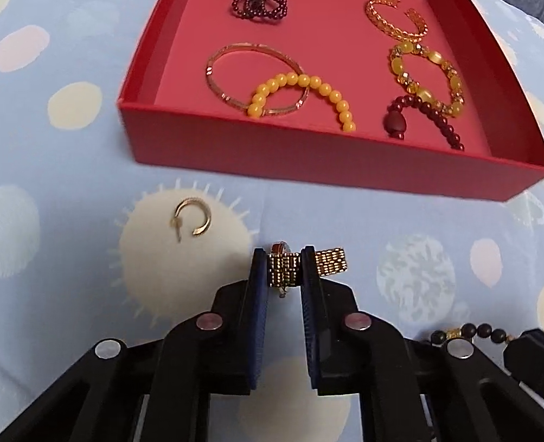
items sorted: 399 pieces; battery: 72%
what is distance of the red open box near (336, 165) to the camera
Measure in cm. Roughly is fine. About 15 cm
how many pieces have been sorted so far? 399 pieces
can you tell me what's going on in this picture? a black gripper is holding a small gold-colored piece of jewelry in front of an open red box with beaded jewelry in it.
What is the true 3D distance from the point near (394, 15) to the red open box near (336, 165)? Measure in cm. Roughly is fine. About 20 cm
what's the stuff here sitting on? a light blue cloth with pale scalloped dots
